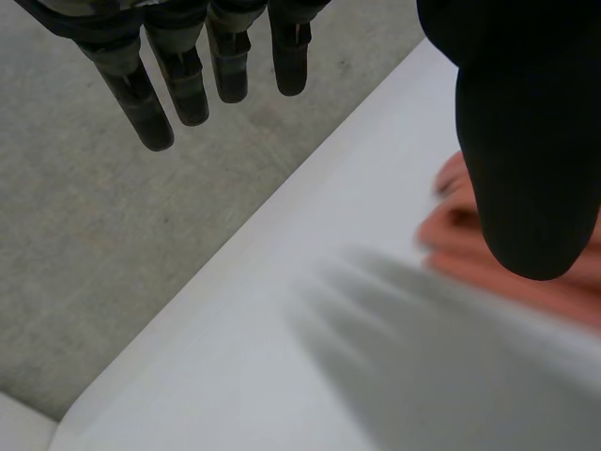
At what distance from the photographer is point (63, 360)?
0.592m

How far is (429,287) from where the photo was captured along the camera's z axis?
0.750 feet

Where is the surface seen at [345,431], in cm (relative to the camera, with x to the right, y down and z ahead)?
(2.3, 10.7, 19.3)

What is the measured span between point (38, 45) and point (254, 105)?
1.041 ft

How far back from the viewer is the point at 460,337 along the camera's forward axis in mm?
188

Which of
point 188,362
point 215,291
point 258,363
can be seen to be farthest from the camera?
point 215,291

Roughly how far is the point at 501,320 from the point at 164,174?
21.48 inches

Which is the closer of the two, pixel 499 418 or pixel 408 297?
pixel 499 418

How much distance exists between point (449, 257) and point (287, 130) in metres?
0.483

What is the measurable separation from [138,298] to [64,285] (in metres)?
0.111

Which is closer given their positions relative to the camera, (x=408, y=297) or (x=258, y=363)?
(x=408, y=297)

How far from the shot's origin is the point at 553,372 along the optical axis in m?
0.147

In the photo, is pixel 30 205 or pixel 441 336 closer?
pixel 441 336

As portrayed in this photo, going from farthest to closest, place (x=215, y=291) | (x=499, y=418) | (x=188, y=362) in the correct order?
(x=215, y=291) → (x=188, y=362) → (x=499, y=418)

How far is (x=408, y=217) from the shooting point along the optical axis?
0.295 m

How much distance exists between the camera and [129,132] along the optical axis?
0.572 m

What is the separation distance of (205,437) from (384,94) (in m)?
0.559

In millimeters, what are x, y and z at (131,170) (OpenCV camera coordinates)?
(-269, -92, 582)

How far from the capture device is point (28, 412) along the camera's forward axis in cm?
56.2

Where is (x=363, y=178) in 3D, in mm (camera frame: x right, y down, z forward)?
(70, -57, 414)

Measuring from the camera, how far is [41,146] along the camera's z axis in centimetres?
53.6

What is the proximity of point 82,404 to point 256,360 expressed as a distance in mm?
432

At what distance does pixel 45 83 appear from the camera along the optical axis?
1.721 ft
